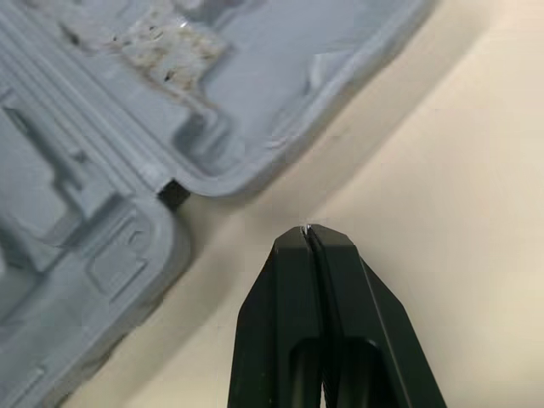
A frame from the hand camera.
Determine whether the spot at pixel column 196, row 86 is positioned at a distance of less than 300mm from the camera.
yes
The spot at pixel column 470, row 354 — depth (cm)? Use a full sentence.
From the viewpoint of this photo, the spot at pixel column 470, row 354 is 9.2cm away.
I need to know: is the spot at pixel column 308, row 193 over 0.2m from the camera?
no
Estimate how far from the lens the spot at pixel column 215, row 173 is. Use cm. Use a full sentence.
The spot at pixel column 215, row 173 has a depth from the camera of 11.6cm.
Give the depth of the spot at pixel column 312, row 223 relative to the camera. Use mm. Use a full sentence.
The spot at pixel column 312, row 223 lies at roughly 112mm from the camera.
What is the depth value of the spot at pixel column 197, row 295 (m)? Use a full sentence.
Relative to the camera, the spot at pixel column 197, row 295 sits at a depth of 0.112m.
